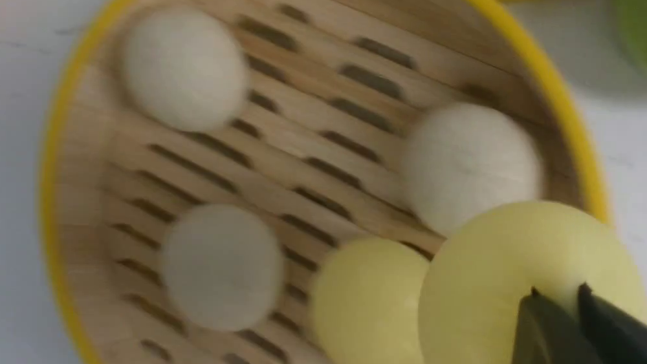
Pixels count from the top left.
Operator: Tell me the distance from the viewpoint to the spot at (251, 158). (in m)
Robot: 0.266 m
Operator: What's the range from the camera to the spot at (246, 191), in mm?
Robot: 266 mm
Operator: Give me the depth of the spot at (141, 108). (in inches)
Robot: 11.0 in
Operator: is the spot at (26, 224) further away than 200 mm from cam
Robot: yes
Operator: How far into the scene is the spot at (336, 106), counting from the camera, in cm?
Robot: 25.6 cm
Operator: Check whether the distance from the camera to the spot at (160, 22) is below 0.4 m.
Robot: yes
